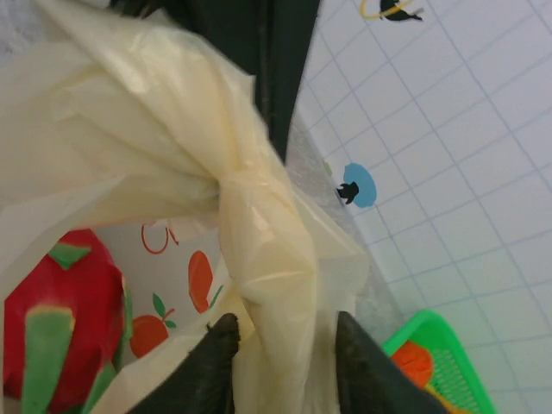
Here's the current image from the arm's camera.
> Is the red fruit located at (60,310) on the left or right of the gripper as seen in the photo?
Relative to the gripper, the red fruit located at (60,310) is on the left.
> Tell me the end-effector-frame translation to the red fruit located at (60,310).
The hand-frame displacement from the fingertips to the red fruit located at (60,310) is 5.2 in to the left, 2.7 in down and 3.1 in forward.
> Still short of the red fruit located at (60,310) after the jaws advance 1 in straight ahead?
Yes
